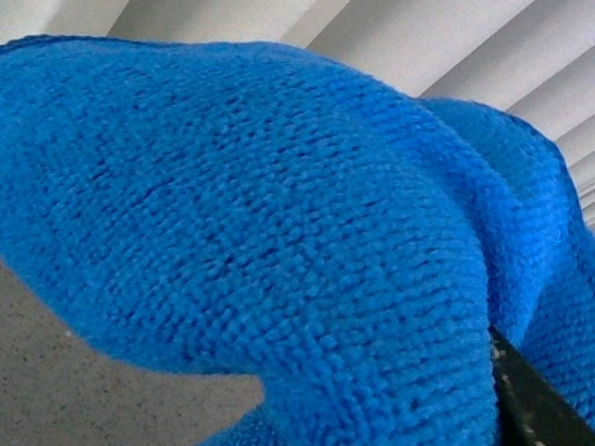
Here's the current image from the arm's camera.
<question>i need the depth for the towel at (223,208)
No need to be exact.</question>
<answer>8 centimetres, roughly.</answer>
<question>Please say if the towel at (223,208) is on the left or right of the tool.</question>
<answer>left</answer>
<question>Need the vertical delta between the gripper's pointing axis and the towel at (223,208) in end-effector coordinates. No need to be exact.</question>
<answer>A correction of 3 centimetres up.</answer>
